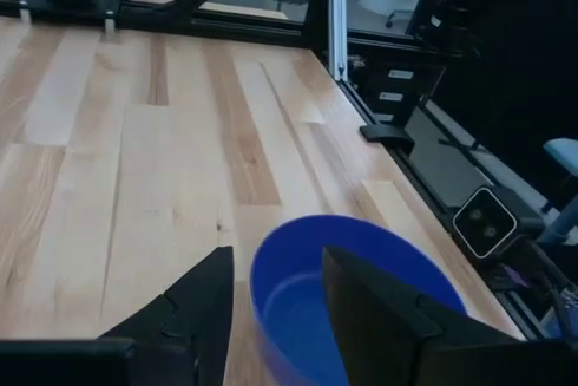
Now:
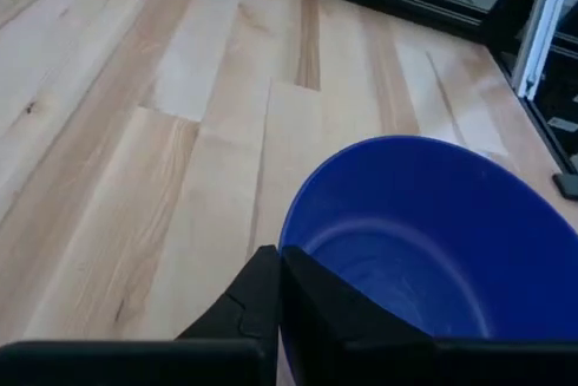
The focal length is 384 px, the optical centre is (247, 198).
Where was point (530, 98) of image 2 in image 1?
[344, 79]
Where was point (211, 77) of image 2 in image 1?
[74, 112]
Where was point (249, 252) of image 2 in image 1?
[112, 226]
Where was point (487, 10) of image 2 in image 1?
[302, 22]
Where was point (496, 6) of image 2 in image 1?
[306, 19]
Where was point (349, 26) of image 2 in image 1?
[193, 54]
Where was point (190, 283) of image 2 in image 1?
[66, 251]
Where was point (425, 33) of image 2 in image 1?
[259, 48]
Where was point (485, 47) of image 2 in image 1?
[309, 50]
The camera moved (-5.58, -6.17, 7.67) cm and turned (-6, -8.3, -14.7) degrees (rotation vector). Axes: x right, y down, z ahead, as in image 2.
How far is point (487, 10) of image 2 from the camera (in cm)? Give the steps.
In image 1: (302, 22)
Lens distortion: small
Without the rotation = (302, 22) rotated by (6, 8.3, 14.7) degrees = (418, -8)
Shift in x = 418 − 487 = -69 px
Pixels from centre = 418 − 247 = 171 px
Depth = (focal length × move right − pixels from centre × move ahead) / shift = (384 × (-5.58) − 171 × 7.67) / (-69) = (-2142.72 − 1311.57) / (-69) = -3454.29 / (-69) = 50.1 cm
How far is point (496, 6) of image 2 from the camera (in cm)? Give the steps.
In image 1: (306, 19)
Lens distortion: small
Without the rotation = (306, 19) rotated by (6, 8.3, 14.7) degrees = (423, -11)
Shift in x = 423 − 496 = -73 px
Pixels from centre = 423 − 247 = 176 px
Depth = (focal length × move right − pixels from centre × move ahead) / shift = (384 × (-5.58) − 176 × 7.67) / (-73) = (-2142.72 − 1349.92) / (-73) = -3492.64 / (-73) = 47.8 cm
